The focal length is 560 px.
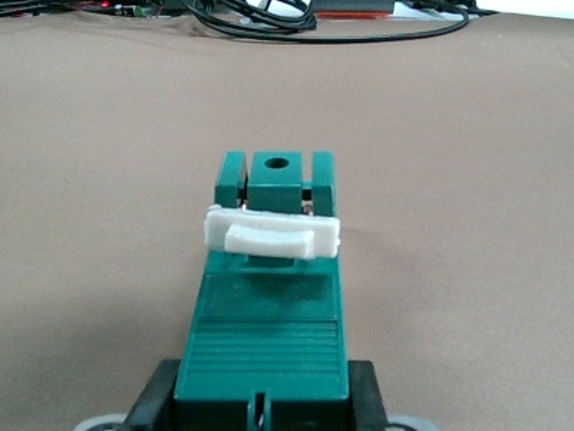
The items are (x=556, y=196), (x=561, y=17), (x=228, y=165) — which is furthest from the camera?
(x=561, y=17)

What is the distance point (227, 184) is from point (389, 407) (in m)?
0.088

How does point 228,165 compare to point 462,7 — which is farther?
point 462,7

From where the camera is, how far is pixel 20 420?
0.167 metres

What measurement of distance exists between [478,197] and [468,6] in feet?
1.520

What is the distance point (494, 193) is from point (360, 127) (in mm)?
103

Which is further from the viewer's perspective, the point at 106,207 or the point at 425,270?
the point at 106,207

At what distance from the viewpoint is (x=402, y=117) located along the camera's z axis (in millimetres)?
358

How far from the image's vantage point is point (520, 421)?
0.526 feet

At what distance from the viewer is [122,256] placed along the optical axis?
9.27 inches

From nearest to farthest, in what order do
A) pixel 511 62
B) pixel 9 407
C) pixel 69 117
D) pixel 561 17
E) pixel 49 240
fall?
pixel 9 407, pixel 49 240, pixel 69 117, pixel 511 62, pixel 561 17

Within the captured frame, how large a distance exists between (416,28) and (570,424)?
464 millimetres

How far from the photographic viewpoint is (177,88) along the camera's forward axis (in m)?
0.412

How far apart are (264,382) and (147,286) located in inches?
3.69

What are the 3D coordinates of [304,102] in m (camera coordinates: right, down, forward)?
(0.013, -0.078, 0.382)

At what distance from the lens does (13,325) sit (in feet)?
0.664

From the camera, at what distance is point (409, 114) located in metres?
0.360

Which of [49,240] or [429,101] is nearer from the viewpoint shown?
[49,240]

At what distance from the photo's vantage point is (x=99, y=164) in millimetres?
308

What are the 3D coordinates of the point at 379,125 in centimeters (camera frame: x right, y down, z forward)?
(5.8, -5.7, 34.8)

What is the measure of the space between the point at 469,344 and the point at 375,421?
0.075m

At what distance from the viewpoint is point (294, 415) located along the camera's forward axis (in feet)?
0.447

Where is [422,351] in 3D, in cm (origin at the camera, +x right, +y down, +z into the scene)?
(4.5, 4.5, 18.5)
